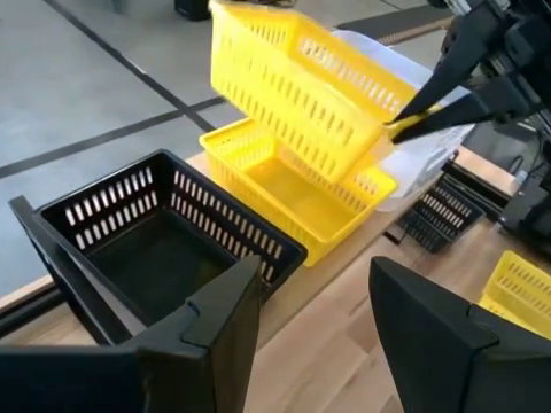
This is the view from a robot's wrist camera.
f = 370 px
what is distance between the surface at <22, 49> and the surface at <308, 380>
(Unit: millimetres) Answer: roughly 2959 mm
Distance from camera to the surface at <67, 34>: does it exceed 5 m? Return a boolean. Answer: false
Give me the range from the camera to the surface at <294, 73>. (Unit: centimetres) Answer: roughly 24.5 cm
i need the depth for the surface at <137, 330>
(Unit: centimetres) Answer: roughly 22.6 cm
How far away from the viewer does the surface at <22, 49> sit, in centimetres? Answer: roughly 249.2 cm
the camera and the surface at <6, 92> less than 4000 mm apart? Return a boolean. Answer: true
